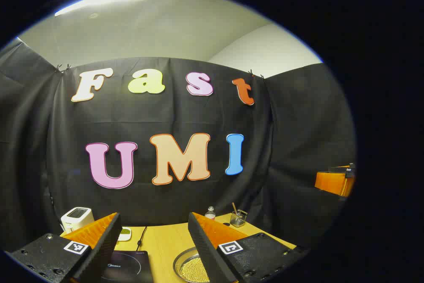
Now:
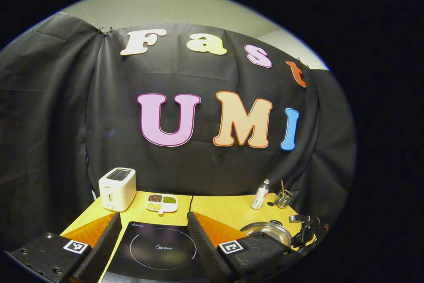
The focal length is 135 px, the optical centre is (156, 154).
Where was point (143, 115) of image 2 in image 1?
[92, 163]
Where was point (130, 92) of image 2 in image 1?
[80, 140]
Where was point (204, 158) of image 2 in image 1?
[148, 195]
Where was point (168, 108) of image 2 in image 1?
[112, 156]
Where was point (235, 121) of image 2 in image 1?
[171, 161]
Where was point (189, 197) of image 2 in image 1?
[143, 228]
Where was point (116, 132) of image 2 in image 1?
[72, 176]
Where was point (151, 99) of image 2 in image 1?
[96, 149]
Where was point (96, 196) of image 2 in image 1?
[63, 228]
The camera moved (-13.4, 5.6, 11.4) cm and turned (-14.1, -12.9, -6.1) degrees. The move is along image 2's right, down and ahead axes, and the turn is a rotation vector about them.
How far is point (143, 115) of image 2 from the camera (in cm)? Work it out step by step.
Same point in image 1: (92, 163)
Lens distortion: too large to triangulate
Depth by eye: about 65.3 cm
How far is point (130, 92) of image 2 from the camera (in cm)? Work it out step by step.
Same point in image 1: (80, 140)
Lens distortion: too large to triangulate
Depth by eye: about 63.8 cm
